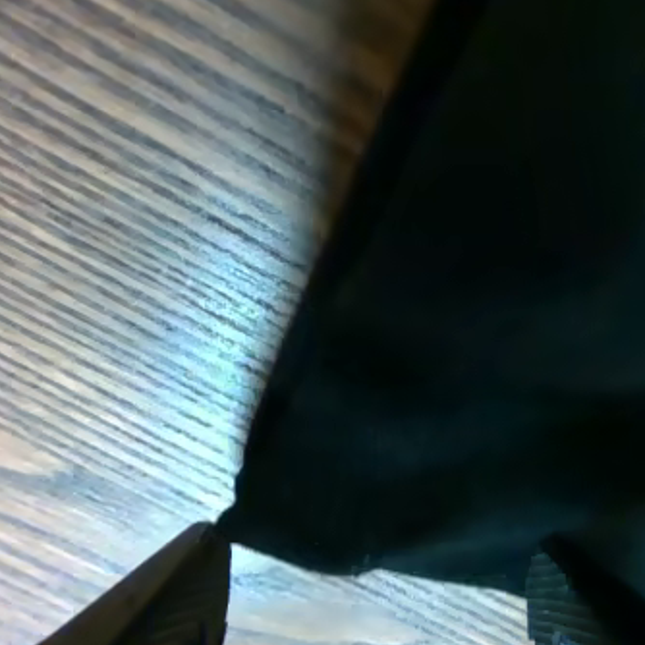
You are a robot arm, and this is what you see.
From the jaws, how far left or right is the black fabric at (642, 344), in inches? 1.3 in right
